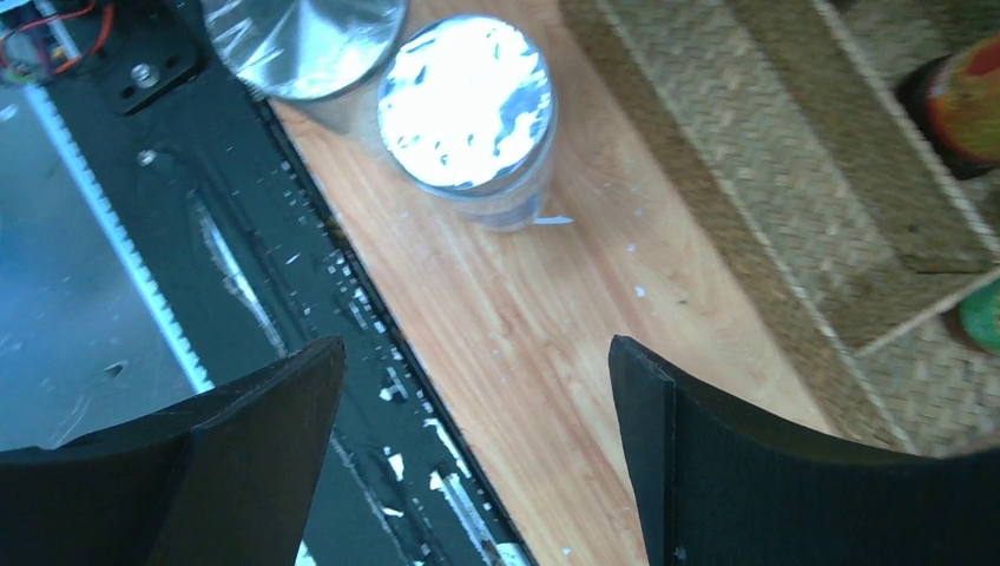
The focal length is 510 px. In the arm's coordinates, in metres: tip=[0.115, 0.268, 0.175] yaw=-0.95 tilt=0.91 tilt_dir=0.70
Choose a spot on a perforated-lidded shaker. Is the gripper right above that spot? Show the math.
Perforated-lidded shaker: pixel (467, 93)
Spot straight below the gripper: (512, 323)
Offset right in the image ≈ -0.005 m
Offset up in the image ≈ 0.080 m
Image right, in the arm's axes = (cos(yaw), sin(yaw)) = (cos(-0.95), sin(-0.95)) = (0.582, -0.813)
Image up, in the arm's axes = (-sin(yaw), cos(yaw)) = (0.813, 0.582)
Move = offset right × image right + offset up × image up = -0.005 × (0.582, -0.813) + 0.080 × (0.813, 0.582) = (0.062, 0.051) m
Goal = tip + move = (0.115, 0.268) + (0.062, 0.051) = (0.177, 0.319) m
Distance to move = √(0.062² + 0.051²) = 0.080 m
Lined up (within 0.02 m)? 0.080 ≥ 0.02, so no
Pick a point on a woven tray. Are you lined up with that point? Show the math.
Woven tray: pixel (848, 230)
Spot straight below the gripper: (512, 323)
Offset right in the image ≈ 0.194 m
Offset up in the image ≈ 0.054 m
Image right, in the arm's axes = (cos(yaw), sin(yaw)) = (cos(-0.95), sin(-0.95)) = (0.582, -0.813)
Image up, in the arm's axes = (-sin(yaw), cos(yaw)) = (0.813, 0.582)
Move = offset right × image right + offset up × image up = 0.194 × (0.582, -0.813) + 0.054 × (0.813, 0.582) = (0.157, -0.126) m
Goal = tip + move = (0.115, 0.268) + (0.157, -0.126) = (0.272, 0.142) m
Distance to move = √(0.157² + (-0.126)²) = 0.201 m
Lined up (within 0.02 m)? 0.201 ≥ 0.02, so no
